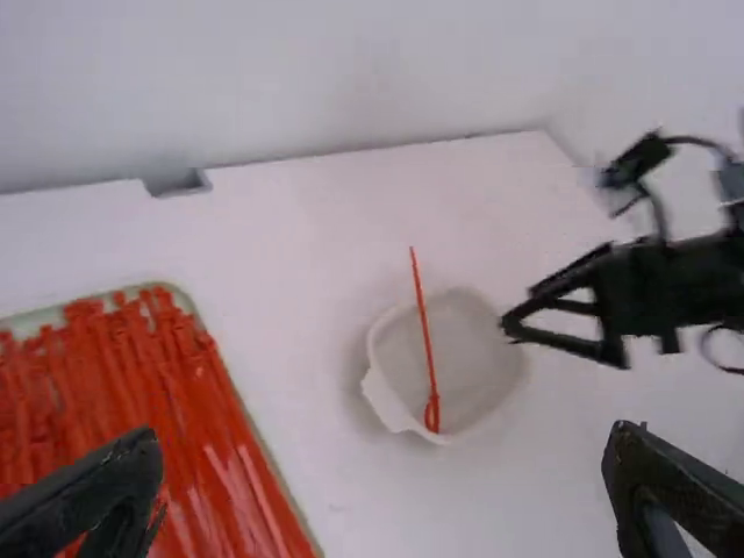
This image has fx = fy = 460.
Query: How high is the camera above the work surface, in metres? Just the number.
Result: 0.384
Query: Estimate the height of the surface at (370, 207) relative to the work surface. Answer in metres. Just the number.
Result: 0.000
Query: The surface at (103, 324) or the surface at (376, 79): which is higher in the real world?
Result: surface at (376, 79)
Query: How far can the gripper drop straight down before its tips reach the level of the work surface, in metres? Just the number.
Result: 0.296
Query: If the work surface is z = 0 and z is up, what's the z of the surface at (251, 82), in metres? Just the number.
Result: 0.098
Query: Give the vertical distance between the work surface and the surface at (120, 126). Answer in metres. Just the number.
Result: 0.051
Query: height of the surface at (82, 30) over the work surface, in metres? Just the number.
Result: 0.143
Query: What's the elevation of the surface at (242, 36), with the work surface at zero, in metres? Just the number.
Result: 0.149
